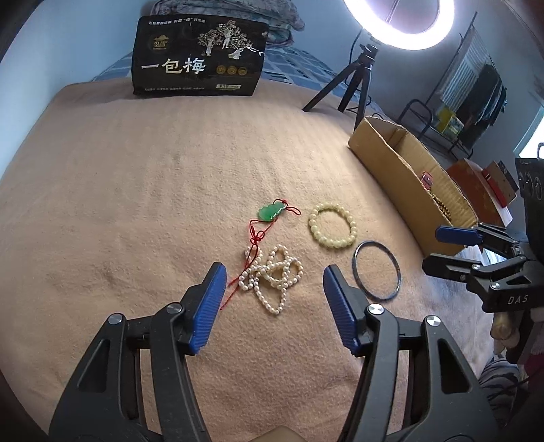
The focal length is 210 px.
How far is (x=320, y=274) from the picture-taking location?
0.594 ft

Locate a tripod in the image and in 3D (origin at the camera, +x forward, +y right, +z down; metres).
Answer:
[354, 82], at (0.363, 0.175, -0.287)

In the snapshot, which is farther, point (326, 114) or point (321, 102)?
point (321, 102)

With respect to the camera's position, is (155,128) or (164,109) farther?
(164,109)

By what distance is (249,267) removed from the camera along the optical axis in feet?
0.547

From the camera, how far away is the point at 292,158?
0.270 m

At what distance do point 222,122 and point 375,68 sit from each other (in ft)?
6.223

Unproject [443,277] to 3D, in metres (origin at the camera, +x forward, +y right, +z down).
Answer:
(0.119, 0.134, 0.050)

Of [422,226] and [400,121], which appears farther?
[400,121]

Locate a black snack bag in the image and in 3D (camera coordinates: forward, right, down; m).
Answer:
[199, 56], at (0.265, -0.125, -0.269)

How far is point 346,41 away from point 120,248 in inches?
74.05

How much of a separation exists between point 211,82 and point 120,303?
13.96 inches

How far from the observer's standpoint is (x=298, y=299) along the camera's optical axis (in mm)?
163

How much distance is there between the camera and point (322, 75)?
0.738 m

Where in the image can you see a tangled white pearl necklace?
(272, 275)

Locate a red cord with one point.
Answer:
(256,236)

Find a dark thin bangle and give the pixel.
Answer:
(376, 269)

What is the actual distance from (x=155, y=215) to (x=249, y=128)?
0.614 feet

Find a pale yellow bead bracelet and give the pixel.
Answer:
[332, 225]

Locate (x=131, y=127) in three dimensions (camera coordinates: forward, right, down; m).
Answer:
(0.223, -0.197, -0.121)

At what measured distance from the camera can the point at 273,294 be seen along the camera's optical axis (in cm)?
16.0

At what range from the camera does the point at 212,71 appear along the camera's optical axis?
0.290 meters

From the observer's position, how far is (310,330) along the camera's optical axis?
0.489 ft
